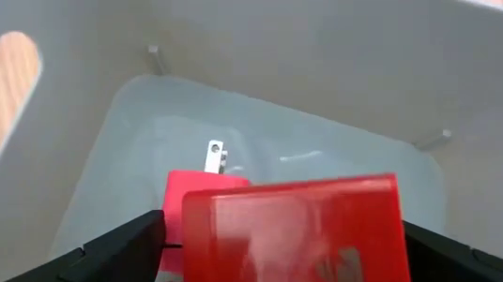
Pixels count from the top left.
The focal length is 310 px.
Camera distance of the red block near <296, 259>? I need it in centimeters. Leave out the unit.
7
